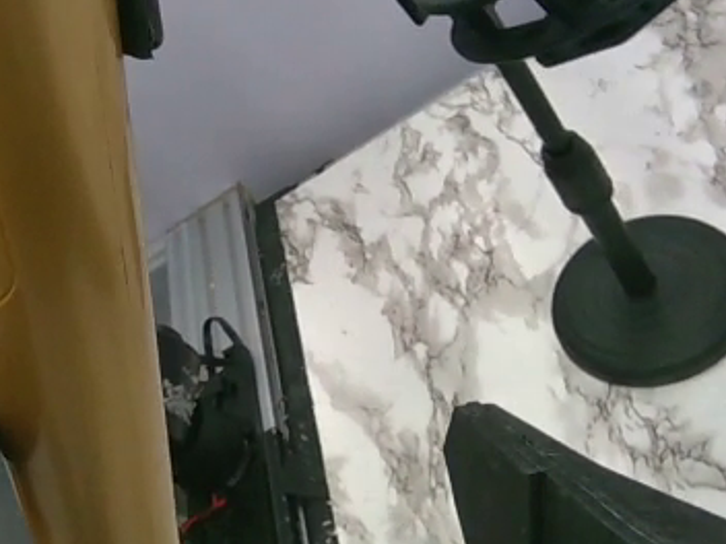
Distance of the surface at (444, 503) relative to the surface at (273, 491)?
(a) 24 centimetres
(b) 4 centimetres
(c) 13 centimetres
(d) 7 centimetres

c

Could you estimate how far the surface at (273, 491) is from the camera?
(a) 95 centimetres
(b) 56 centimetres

b

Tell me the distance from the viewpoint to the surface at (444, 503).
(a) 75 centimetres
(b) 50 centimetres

b

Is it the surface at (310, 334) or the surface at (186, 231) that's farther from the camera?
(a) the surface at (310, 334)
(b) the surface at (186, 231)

b

